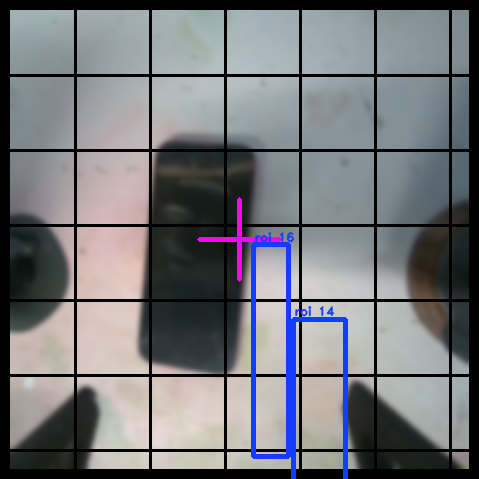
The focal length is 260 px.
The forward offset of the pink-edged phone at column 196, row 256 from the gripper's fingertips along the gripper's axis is 9.4 centimetres.
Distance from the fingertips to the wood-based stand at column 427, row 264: 15.0 centimetres.
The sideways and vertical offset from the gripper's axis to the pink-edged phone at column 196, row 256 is 1.1 centimetres left and 0.4 centimetres up.
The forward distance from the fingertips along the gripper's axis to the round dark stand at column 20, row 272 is 10.8 centimetres.
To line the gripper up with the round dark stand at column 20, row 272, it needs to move 14.7 centimetres left.
